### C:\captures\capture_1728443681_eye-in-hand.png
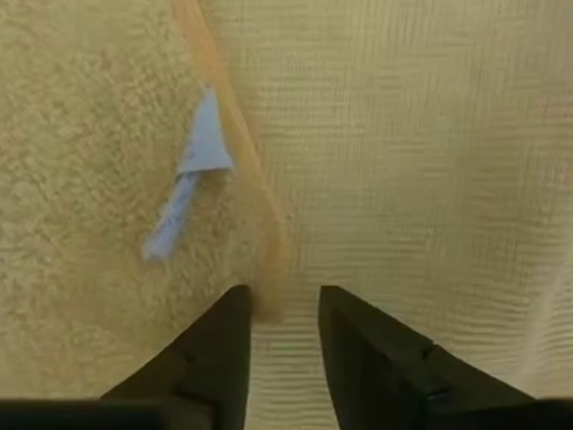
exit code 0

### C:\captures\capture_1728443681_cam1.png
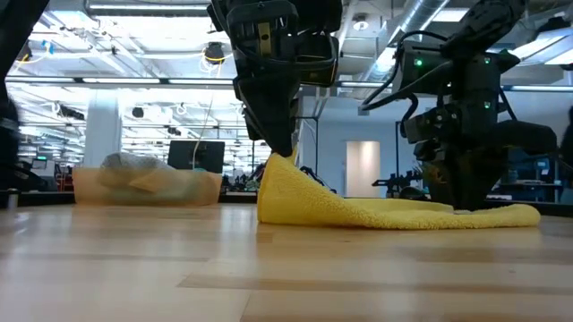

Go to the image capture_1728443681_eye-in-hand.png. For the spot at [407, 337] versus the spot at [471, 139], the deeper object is the spot at [471, 139].
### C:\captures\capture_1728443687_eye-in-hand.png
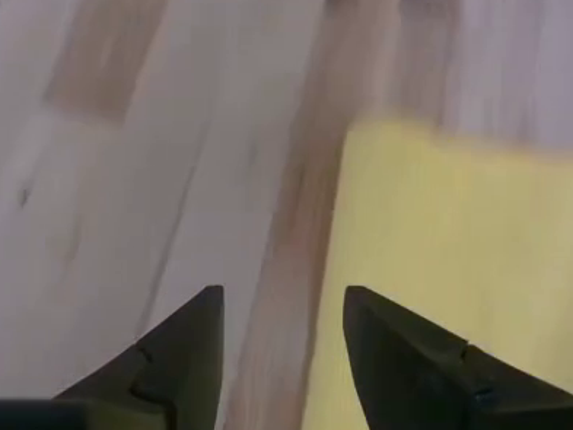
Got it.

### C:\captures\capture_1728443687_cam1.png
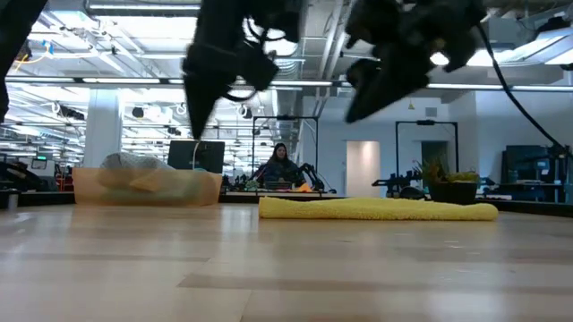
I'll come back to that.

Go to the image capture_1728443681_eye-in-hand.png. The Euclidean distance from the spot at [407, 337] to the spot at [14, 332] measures 9.4 cm.
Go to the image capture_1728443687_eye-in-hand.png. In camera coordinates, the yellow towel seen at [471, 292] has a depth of 24.0 cm.
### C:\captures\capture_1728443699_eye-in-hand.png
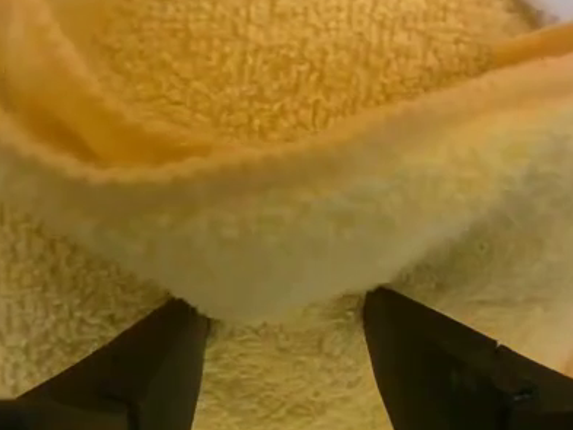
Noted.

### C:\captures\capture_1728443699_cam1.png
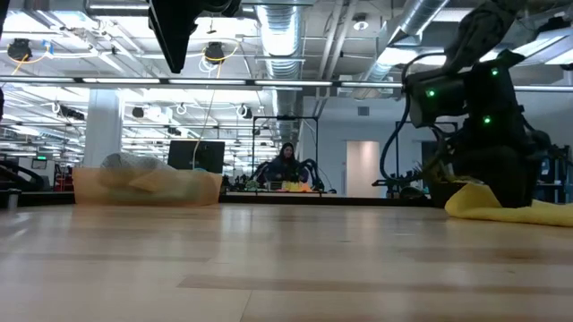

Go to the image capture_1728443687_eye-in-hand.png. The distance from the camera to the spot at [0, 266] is 20.9 cm.
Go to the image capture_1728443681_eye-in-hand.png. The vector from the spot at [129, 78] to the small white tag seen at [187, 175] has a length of 2.5 cm.
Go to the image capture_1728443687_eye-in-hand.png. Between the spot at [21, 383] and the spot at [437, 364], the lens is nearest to the spot at [437, 364].
